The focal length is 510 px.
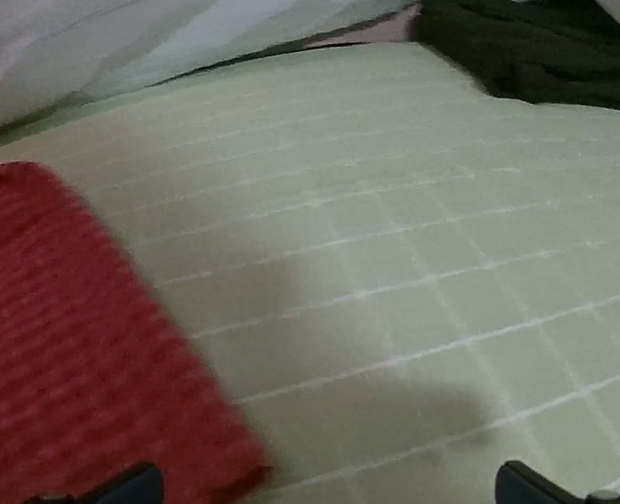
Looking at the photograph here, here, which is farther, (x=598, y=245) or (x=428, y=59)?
(x=428, y=59)

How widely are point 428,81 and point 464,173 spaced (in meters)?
0.194

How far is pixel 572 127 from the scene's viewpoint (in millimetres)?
414

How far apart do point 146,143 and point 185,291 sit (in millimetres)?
216

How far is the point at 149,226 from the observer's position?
330 mm

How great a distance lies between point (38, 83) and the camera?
498 mm

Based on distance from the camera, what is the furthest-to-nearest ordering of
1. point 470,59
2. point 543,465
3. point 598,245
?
point 470,59
point 598,245
point 543,465

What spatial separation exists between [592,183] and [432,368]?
220 millimetres

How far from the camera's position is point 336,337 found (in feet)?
0.785

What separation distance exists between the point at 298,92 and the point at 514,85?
21.2cm

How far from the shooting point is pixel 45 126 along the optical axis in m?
0.527

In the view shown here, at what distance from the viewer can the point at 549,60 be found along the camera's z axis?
0.456 m

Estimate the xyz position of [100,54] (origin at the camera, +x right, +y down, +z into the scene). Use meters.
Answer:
(-0.230, -0.225, 0.507)

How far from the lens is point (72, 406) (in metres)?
0.210

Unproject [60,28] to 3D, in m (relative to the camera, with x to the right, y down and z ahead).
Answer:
(-0.262, -0.246, 0.464)

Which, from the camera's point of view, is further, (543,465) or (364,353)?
(364,353)

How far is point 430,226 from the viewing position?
0.997 feet

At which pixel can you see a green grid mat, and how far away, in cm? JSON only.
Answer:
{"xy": [495, 273], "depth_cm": 26.6}
